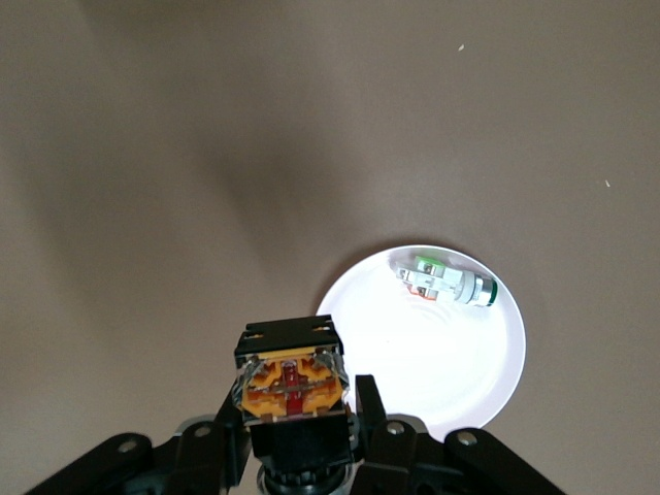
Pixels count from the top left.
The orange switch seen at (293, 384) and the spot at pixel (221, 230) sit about 25 cm from each other.
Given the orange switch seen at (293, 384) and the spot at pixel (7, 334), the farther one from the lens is the spot at pixel (7, 334).
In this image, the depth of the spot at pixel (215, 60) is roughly 34 cm.
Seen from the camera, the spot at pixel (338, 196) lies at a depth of 35 cm.
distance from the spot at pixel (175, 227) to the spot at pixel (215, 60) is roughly 15 cm
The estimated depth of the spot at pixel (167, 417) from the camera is 39 cm.
